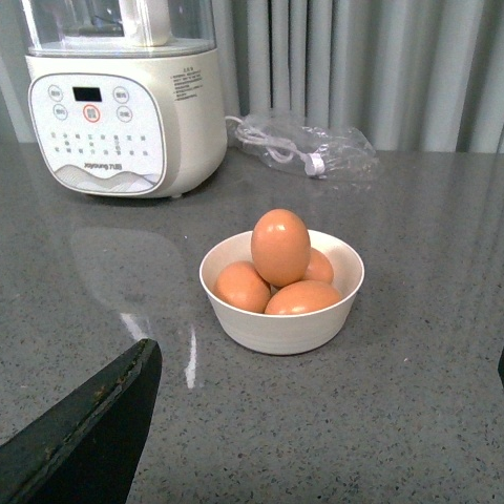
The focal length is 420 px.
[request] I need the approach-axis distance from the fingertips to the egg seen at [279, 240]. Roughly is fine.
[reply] Around 17 cm
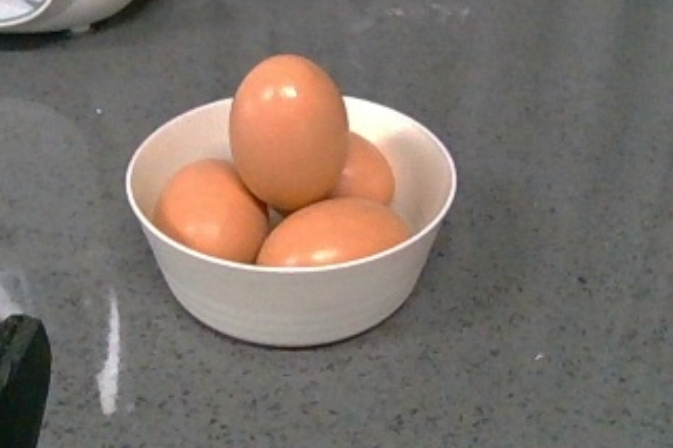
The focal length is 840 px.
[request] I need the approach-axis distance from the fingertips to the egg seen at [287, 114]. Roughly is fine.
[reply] Around 17 cm
